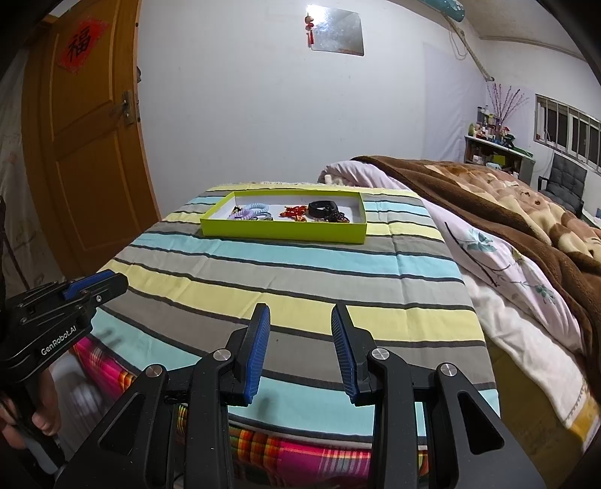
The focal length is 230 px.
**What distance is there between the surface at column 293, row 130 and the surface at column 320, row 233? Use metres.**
around 1.250 metres

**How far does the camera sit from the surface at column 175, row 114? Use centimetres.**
around 106.7 centimetres

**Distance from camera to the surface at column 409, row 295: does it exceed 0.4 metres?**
no

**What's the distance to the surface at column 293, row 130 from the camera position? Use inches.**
around 52.9 inches

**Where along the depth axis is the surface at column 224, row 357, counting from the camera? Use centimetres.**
around 7.6 centimetres

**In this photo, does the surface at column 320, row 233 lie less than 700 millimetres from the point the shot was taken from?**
yes

